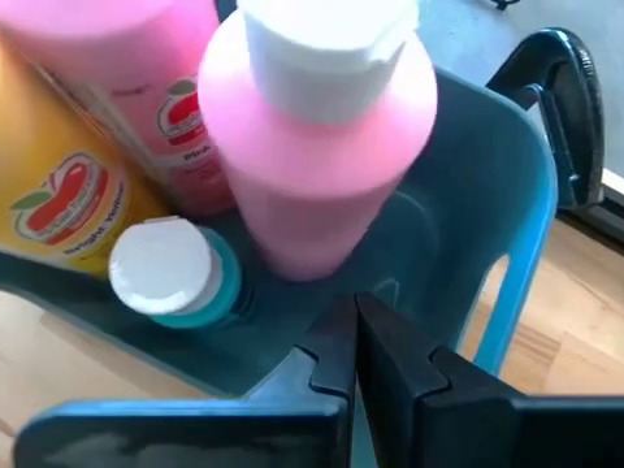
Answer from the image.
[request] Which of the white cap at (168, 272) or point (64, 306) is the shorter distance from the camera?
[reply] The white cap at (168, 272).
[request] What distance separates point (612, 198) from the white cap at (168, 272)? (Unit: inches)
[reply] 8.7 in.
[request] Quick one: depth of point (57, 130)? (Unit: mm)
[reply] 106 mm.
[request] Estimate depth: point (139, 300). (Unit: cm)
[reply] 11.0 cm.
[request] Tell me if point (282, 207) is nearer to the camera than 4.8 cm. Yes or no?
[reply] No.
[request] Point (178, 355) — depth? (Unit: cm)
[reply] 16.8 cm.
